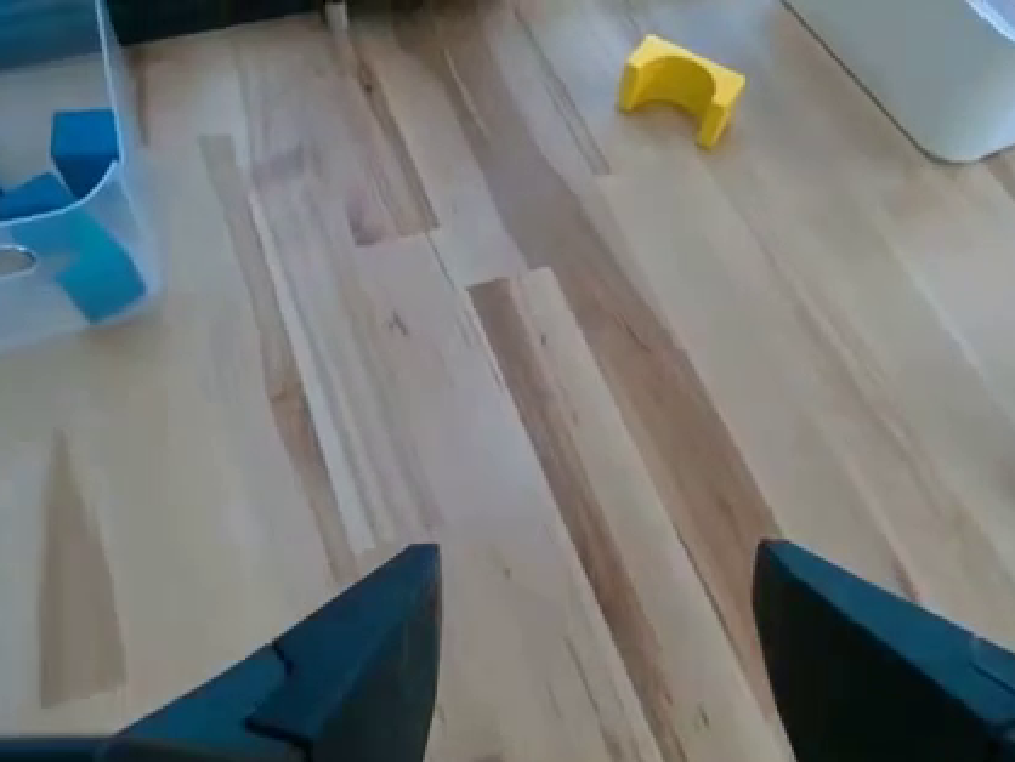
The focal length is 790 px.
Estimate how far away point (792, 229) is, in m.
0.42
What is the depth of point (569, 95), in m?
0.46
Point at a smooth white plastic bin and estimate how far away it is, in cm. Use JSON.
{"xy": [984, 71], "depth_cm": 39.6}
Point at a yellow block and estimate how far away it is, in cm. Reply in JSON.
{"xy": [671, 76], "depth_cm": 44.1}
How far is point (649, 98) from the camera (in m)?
0.45
